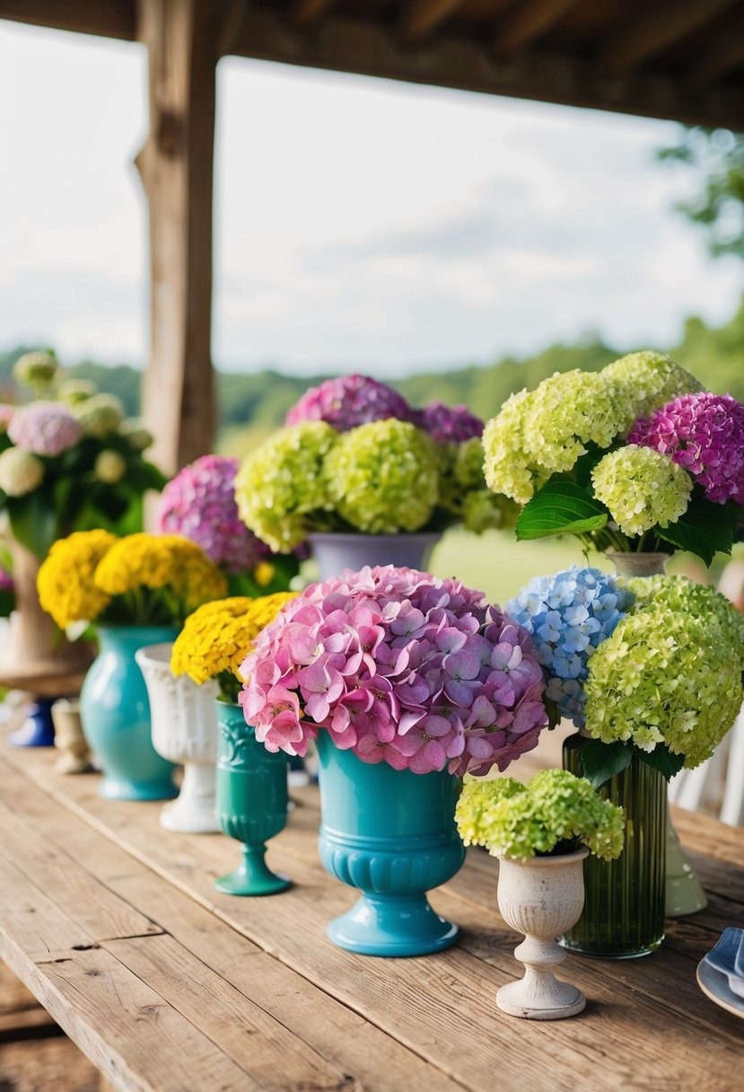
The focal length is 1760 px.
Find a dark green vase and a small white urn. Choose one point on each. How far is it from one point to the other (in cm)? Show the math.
Dark green vase: at (628, 875), depth ≈ 148.7 cm
Small white urn: at (183, 738), depth ≈ 181.1 cm
Difference in the image plane ≈ 41.9 cm
Depth difference = 181.1 − 148.7 = 32.4 cm
Straight-line distance = √(difference in the image plane² + depth difference²) = √(41.9² + 32.4²) = 53.0 cm
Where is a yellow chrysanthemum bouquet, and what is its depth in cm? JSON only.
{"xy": [126, 580], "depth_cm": 189.3}
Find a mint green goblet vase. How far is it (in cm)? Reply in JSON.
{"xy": [248, 802], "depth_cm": 163.3}
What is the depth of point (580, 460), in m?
1.498
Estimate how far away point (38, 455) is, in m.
2.270
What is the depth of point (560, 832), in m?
1.313
